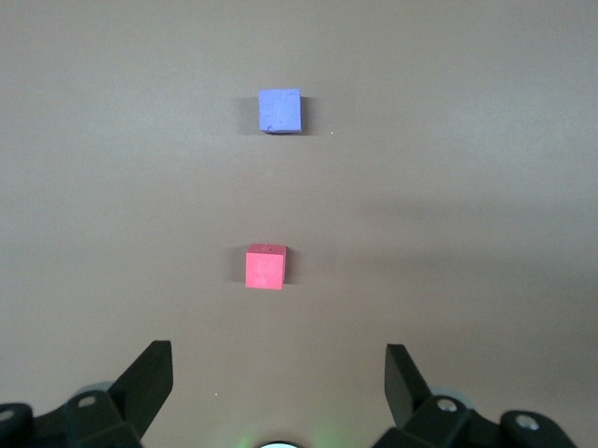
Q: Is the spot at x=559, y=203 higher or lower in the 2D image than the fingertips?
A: higher
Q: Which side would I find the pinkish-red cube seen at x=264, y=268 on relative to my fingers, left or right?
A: left
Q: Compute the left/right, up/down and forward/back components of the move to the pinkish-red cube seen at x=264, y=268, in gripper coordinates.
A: left: 2.0 in / down: 1.5 in / forward: 16.3 in
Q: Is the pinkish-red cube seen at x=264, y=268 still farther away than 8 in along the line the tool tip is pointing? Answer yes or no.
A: yes
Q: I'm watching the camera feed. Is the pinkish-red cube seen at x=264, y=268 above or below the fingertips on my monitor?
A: above
